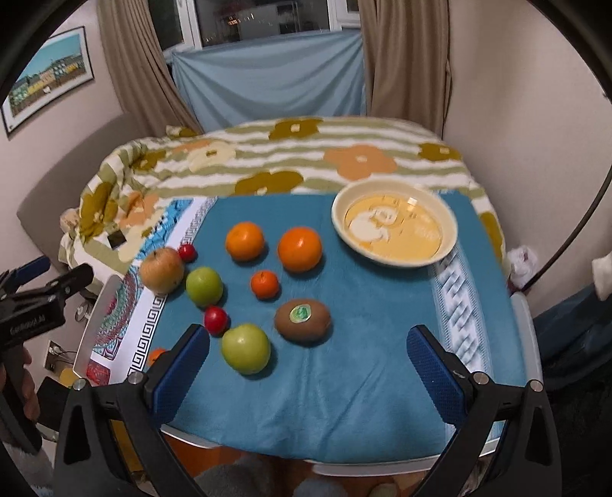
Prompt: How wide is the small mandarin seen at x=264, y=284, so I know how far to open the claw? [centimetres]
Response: Close to 3.7cm.

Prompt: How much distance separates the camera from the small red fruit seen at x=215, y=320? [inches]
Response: Roughly 10.4in from the viewpoint.

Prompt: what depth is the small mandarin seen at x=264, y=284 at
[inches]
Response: Maybe 11.3in.

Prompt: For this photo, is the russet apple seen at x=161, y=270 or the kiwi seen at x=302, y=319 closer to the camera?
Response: It looks like the kiwi is nearer.

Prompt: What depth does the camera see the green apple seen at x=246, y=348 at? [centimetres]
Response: Its depth is about 21.9cm.

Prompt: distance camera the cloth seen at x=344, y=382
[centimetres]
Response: Maybe 22.8cm.

